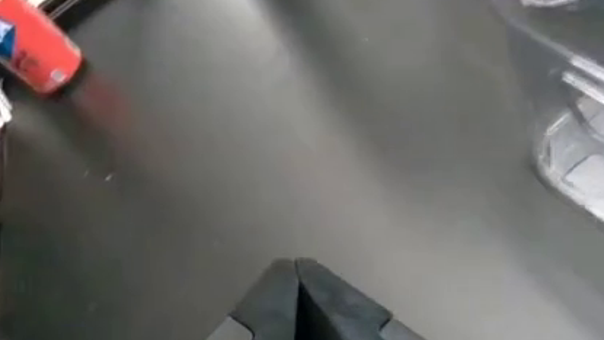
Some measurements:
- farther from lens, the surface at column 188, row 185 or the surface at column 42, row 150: surface at column 42, row 150
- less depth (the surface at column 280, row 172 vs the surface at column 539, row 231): surface at column 539, row 231
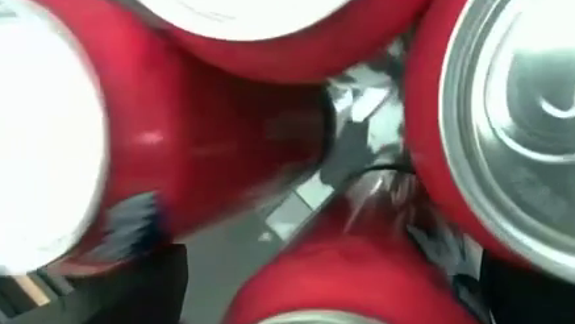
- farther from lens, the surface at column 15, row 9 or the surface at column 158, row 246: surface at column 158, row 246
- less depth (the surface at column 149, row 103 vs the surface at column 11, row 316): surface at column 149, row 103
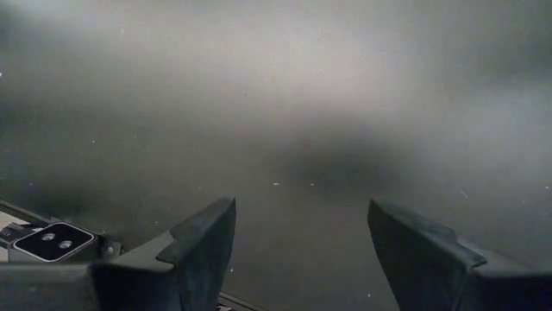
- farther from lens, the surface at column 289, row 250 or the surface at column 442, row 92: surface at column 289, row 250
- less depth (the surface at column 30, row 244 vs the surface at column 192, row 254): surface at column 192, row 254
